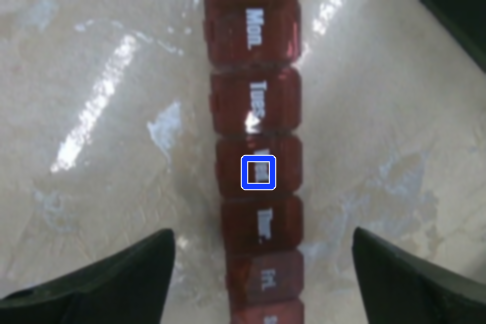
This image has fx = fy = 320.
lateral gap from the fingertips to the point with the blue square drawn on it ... Left: 0.2cm
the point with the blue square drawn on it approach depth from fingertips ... 1.9cm
